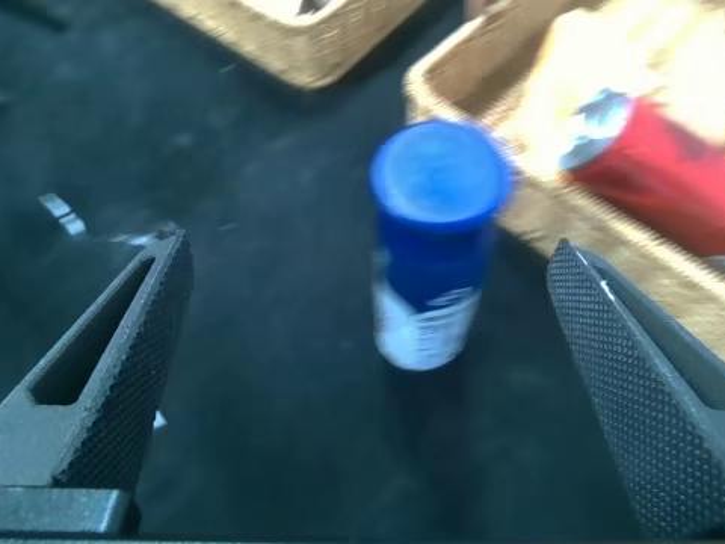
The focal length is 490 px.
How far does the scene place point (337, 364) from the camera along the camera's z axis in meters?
0.322

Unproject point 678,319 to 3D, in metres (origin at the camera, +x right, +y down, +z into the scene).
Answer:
(0.188, 0.028, 0.301)

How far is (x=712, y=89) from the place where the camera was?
34.7 cm

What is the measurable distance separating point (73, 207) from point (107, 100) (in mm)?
120

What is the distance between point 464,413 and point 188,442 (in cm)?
17.4

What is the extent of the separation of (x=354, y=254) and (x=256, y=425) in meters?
0.136

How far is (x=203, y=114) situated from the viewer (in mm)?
432

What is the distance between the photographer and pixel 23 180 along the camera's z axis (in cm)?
41.1

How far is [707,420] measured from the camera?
0.260 ft

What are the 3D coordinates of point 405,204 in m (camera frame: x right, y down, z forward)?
(0.015, -0.023, 0.170)

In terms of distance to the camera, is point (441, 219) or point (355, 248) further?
point (355, 248)

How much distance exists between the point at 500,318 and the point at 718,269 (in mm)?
129

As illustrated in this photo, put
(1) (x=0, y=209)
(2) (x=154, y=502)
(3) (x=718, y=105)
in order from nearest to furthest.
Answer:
(2) (x=154, y=502) → (3) (x=718, y=105) → (1) (x=0, y=209)

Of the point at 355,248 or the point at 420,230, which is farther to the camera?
the point at 355,248

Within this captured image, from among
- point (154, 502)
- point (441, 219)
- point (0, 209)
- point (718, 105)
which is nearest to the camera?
point (441, 219)

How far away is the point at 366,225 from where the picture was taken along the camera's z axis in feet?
1.207

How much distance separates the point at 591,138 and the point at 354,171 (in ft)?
0.579

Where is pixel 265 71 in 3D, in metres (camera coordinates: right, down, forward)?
(-0.090, -0.185, 0.451)

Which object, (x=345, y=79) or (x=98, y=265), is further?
(x=345, y=79)

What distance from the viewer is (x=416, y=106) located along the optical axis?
347 mm

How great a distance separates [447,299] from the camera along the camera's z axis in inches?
8.62

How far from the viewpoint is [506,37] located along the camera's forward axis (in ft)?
1.316

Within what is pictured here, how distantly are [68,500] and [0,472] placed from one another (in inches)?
0.50
